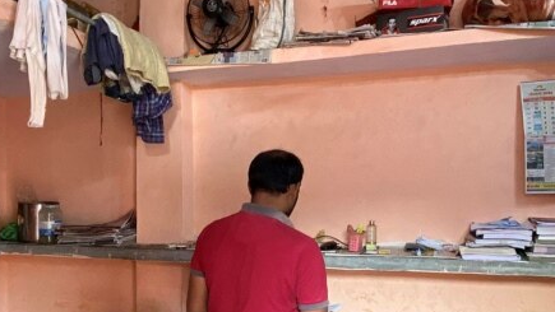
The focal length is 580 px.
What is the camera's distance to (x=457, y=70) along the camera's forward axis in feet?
9.78

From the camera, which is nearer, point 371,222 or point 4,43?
point 4,43

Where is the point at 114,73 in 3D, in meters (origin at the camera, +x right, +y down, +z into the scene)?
(-0.74, -0.38, 2.63)

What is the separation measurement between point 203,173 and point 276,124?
0.53m

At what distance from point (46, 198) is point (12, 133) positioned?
1.65 ft

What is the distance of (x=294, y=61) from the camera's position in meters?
2.87

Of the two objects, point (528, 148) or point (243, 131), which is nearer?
point (528, 148)

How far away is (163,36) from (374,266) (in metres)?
1.69

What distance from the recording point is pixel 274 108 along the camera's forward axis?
3.31 m

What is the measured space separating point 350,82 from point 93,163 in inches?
66.8

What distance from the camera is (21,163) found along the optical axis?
153 inches

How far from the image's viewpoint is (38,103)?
2179mm

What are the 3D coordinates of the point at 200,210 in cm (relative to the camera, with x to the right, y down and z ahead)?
(-44, 30, 347)

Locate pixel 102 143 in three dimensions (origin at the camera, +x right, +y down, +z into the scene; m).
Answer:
(-1.08, -0.10, 3.69)

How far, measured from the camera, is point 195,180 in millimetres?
3483

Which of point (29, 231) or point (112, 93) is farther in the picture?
point (29, 231)

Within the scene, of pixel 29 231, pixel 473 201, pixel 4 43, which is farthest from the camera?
pixel 29 231

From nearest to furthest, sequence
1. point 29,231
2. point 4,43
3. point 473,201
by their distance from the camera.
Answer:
1. point 4,43
2. point 473,201
3. point 29,231

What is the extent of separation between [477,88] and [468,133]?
233 millimetres

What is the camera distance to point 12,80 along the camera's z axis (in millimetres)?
3294

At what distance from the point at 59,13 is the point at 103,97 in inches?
54.2

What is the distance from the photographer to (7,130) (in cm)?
390

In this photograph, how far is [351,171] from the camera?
10.4ft
